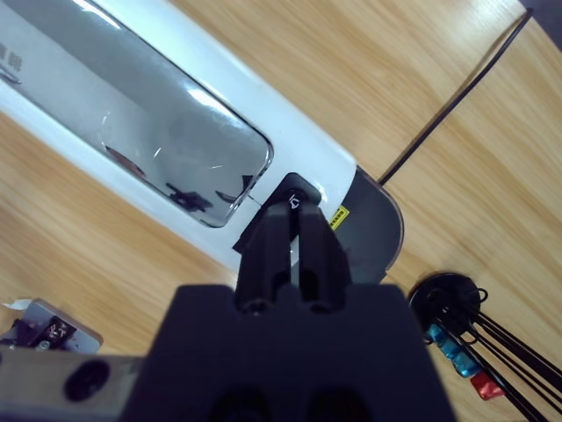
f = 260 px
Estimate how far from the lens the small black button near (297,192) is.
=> 12.1 centimetres.
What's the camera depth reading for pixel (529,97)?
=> 32.8 centimetres.
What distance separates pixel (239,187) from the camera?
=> 11.9 centimetres.
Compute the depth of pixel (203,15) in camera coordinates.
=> 29.2 centimetres.
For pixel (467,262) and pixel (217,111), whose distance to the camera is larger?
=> Pixel (467,262).
